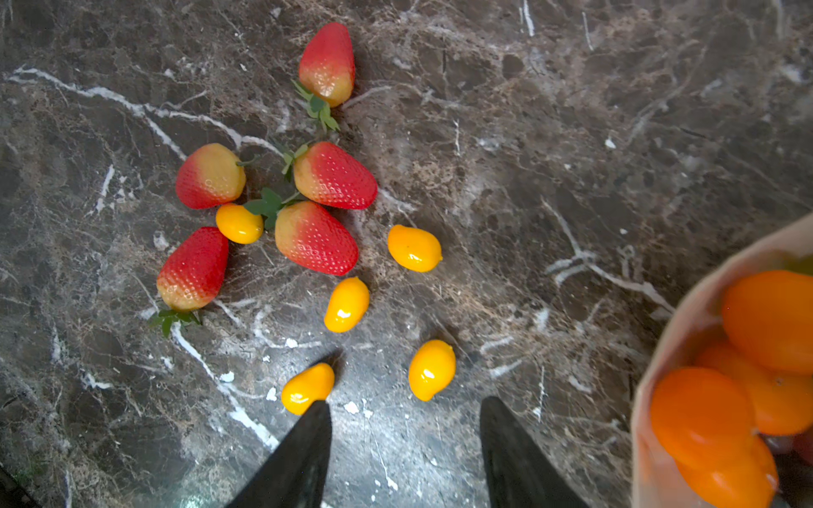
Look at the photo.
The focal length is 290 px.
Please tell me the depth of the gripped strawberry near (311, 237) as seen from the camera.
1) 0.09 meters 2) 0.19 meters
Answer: 2) 0.19 meters
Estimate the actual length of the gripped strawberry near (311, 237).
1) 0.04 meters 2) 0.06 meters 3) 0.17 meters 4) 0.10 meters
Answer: 2) 0.06 meters
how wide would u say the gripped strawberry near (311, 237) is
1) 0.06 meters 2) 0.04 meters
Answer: 2) 0.04 meters
